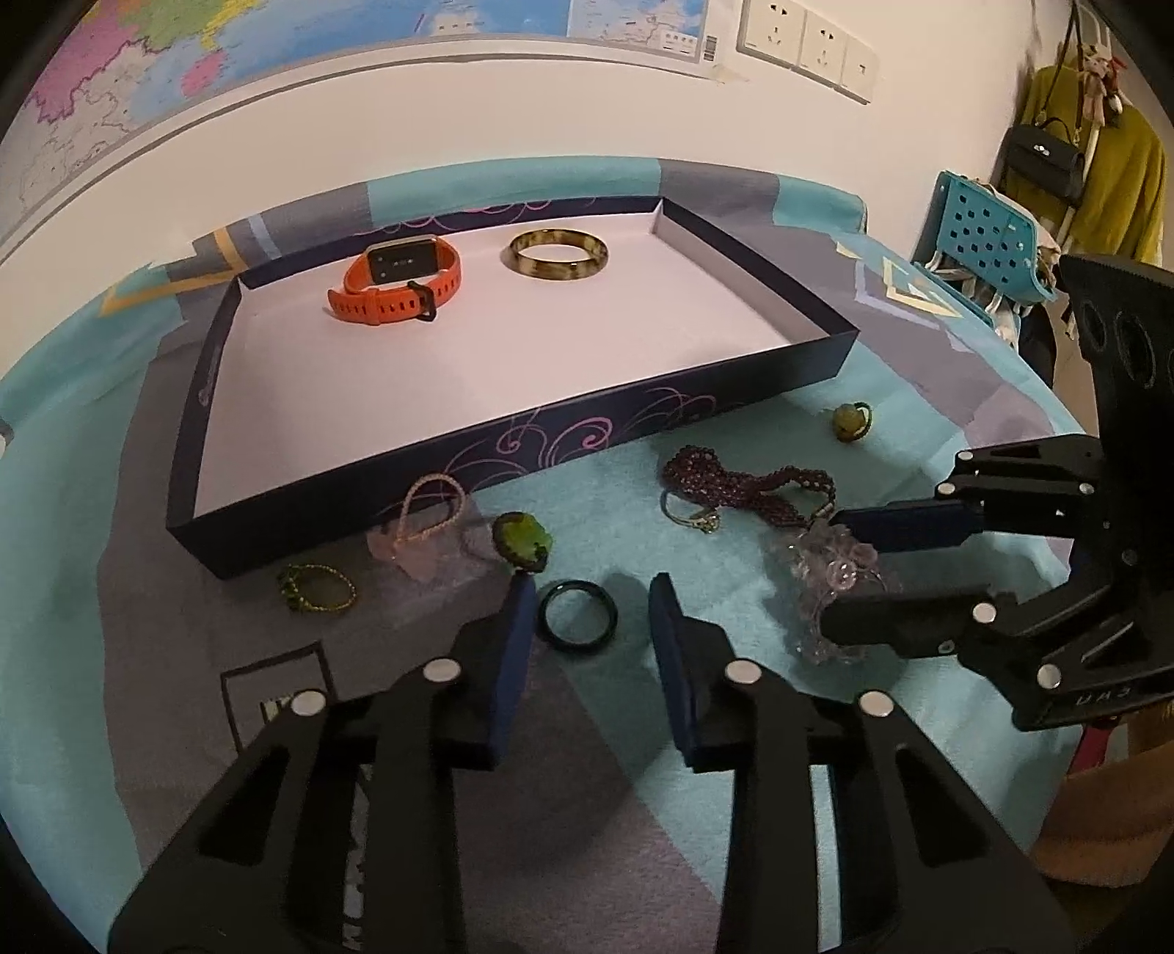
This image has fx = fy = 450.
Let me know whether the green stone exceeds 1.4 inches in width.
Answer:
No
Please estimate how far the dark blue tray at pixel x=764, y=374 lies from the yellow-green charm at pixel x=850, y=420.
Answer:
2.0 inches
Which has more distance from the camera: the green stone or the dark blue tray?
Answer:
The dark blue tray
